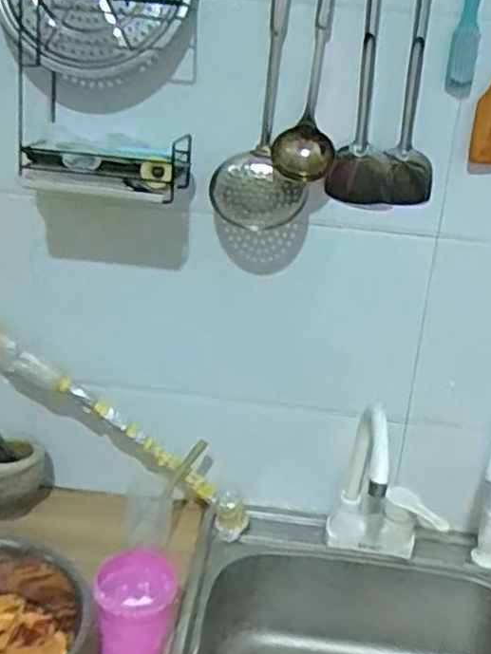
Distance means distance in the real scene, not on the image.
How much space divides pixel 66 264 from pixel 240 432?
38.4 cm

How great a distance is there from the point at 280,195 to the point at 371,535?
529 mm

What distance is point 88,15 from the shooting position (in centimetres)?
86.0

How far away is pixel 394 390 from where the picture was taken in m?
1.066

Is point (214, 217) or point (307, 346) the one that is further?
point (307, 346)

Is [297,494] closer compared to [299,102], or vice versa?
[299,102]

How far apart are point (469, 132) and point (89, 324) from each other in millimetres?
599

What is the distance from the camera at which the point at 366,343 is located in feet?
3.472

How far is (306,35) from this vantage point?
2.873 ft

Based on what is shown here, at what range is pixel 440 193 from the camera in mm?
946

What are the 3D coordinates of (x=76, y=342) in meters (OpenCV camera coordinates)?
(-0.250, 0.022, 1.029)

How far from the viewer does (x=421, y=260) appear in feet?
3.260

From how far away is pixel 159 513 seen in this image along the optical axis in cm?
102.1

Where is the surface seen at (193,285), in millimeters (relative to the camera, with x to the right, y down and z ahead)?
(-78, -63, 1029)

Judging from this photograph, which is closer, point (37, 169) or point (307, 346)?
point (37, 169)

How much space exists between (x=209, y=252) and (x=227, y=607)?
0.513 metres

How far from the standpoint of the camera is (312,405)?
1.104 metres

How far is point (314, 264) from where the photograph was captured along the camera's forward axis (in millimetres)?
1004

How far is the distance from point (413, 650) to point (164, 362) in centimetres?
56.4

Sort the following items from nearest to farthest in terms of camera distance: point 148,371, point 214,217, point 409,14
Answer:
1. point 409,14
2. point 214,217
3. point 148,371

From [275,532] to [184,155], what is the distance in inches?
23.12

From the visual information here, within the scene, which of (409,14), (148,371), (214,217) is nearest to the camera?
(409,14)

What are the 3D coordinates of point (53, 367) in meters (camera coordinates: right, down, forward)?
(-0.277, 0.058, 1.008)
